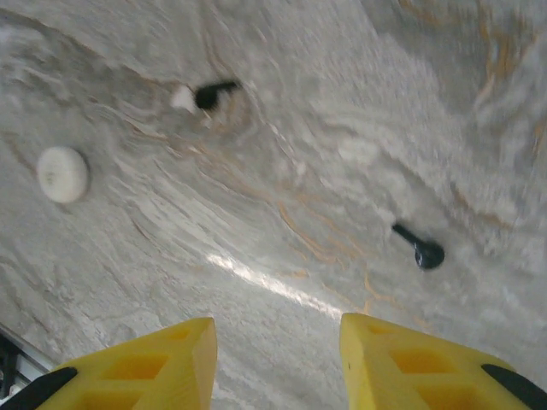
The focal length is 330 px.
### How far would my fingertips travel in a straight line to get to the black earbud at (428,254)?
12.5 cm.

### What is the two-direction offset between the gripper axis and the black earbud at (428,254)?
Right: 8.5 cm; down: 3.2 cm.

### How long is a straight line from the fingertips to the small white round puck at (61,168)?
26.6 cm.

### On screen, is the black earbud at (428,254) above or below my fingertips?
Above.

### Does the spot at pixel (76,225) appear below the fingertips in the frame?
No.

